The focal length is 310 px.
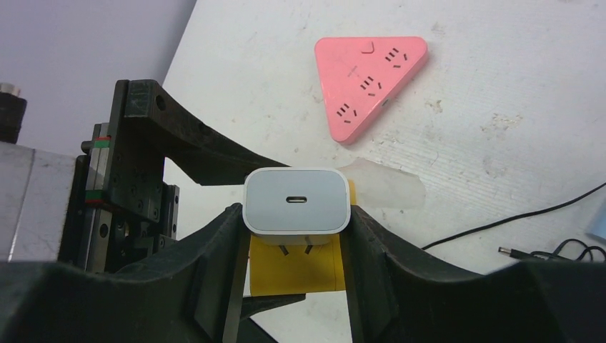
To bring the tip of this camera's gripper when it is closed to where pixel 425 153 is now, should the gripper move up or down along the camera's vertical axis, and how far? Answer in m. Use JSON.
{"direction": "up", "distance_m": 0.038}

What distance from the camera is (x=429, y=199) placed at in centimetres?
34.2

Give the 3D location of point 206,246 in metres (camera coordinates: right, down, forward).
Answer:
(-0.027, 0.021, 0.089)

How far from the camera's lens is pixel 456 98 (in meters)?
0.35

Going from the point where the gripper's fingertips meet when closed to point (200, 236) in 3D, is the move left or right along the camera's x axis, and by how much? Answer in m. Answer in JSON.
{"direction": "left", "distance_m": 0.029}

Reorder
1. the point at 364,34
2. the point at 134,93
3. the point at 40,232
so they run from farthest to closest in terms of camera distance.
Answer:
the point at 364,34 → the point at 134,93 → the point at 40,232

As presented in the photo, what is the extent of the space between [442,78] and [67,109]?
1.989 ft

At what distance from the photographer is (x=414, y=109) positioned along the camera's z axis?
1.203ft

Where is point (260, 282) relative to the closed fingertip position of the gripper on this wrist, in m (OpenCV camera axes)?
(-0.017, 0.038, 0.008)

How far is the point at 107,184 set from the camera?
128 mm

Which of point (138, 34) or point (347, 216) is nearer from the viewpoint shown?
point (347, 216)

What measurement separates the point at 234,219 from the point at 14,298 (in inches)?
3.38

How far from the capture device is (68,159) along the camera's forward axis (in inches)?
3.27

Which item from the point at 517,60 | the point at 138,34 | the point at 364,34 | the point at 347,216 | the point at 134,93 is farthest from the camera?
the point at 138,34

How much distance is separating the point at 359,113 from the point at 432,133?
86 mm

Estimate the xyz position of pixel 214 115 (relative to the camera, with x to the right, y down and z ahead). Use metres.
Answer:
(-0.150, -0.097, 0.538)

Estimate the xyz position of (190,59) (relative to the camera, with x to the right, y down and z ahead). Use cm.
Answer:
(-21.4, -21.6, 59.9)

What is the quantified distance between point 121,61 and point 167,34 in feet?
0.36

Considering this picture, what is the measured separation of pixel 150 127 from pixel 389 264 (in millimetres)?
127

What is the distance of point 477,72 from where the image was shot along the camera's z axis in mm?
339

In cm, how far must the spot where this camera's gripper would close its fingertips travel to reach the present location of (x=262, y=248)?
2.9

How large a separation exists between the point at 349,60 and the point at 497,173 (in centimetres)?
20.6

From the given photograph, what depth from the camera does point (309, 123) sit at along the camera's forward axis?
17.22 inches

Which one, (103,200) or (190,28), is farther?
(190,28)

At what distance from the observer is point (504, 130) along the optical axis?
1.040 feet

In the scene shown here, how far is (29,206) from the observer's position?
0.07 meters

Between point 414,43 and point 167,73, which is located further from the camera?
point 167,73
